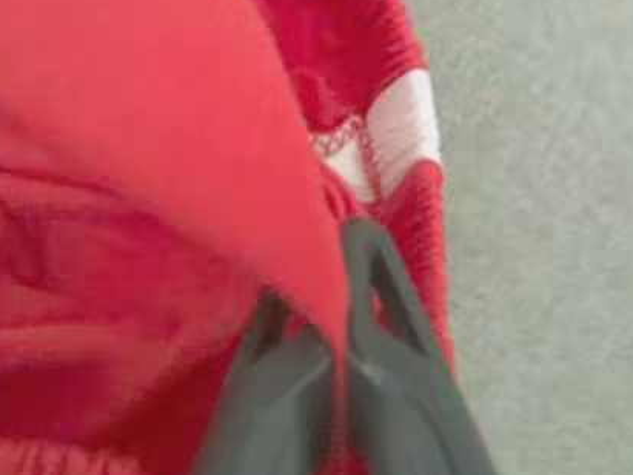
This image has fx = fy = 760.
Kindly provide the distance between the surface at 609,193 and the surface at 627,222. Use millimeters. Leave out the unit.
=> 10
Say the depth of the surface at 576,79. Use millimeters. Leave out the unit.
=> 228
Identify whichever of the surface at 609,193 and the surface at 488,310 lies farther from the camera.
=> surface at 609,193
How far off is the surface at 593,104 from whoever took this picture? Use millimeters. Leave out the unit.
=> 228
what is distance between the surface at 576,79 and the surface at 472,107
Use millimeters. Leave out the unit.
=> 45
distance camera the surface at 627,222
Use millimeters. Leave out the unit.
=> 217
